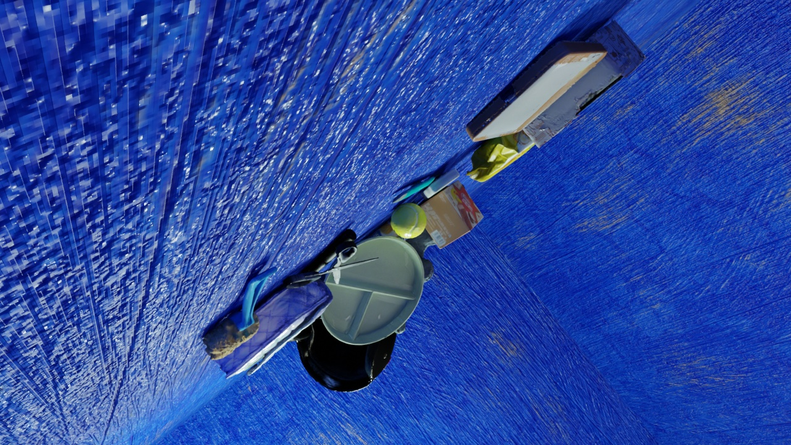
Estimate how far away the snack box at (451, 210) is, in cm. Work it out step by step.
Edges: (426, 230), (472, 200)
Physical size across the view ≈ 10.8 cm
Size in the image = √((472 - 426)² + (230 - 200)²) = 55 px
Focal length ≈ 570 px
Distance = focal length × physical size / size in the image = 570 × 10.8 / 55 = 111.9 cm
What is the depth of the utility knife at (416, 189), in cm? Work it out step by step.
Edges: (393, 201), (435, 177)
Physical size across the view ≈ 7.9 cm
Size in the image = √((435 - 393)² + (201 - 177)²) = 48 px
Distance = focal length × physical size / size in the image = 570 × 7.9 / 48 = 93.8 cm
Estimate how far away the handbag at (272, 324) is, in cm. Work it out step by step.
Edges: (221, 370), (324, 282)
Physical size across the view ≈ 21.9 cm
Size in the image = √((324 - 221)² + (370 - 282)²) = 135 px
Distance = focal length × physical size / size in the image = 570 × 21.9 / 135 = 92.5 cm
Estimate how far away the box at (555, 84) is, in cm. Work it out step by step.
Edges: (473, 141), (616, 22)
Physical size across the view ≈ 26.3 cm
Size in the image = √((616 - 473)² + (141 - 22)²) = 186 px
Distance = focal length × physical size / size in the image = 570 × 26.3 / 186 = 80.6 cm
